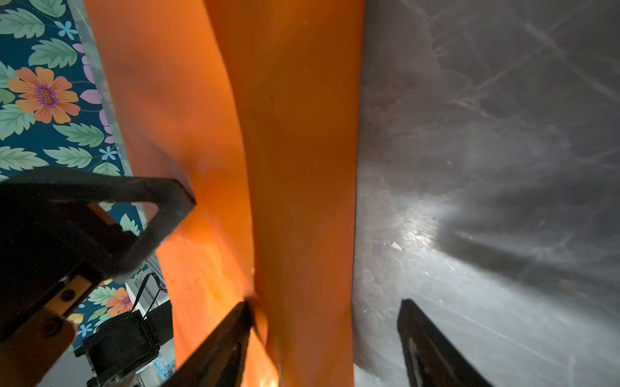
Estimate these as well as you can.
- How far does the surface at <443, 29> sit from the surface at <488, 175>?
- 5.8 centimeters
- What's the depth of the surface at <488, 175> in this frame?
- 9.1 centimeters
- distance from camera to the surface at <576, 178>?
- 7.6 centimeters
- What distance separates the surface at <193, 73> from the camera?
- 6.9 centimeters
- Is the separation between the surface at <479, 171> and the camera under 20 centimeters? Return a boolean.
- true
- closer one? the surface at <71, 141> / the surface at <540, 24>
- the surface at <540, 24>
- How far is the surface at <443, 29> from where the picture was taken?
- 8.6 centimeters
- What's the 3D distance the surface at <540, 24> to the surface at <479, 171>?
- 4.9 centimeters
